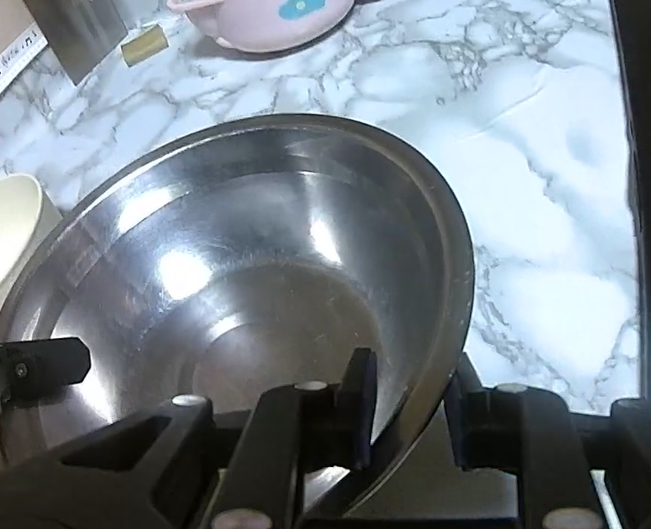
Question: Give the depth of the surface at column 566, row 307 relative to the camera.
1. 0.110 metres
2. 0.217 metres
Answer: 2. 0.217 metres

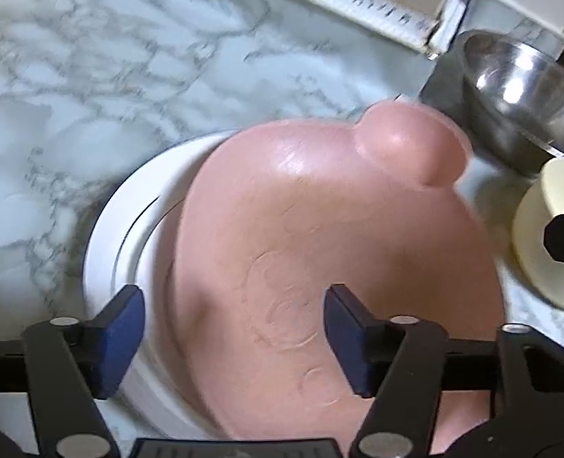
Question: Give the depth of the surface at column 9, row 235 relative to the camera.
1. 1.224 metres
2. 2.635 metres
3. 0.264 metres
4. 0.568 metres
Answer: 3. 0.264 metres

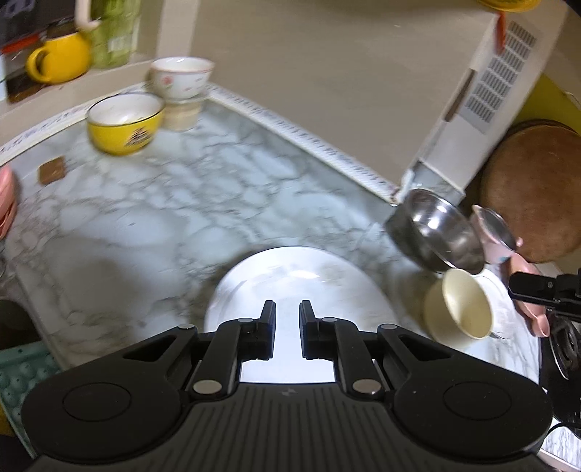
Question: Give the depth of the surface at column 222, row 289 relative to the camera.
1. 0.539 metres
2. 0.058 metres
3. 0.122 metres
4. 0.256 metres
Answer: 4. 0.256 metres

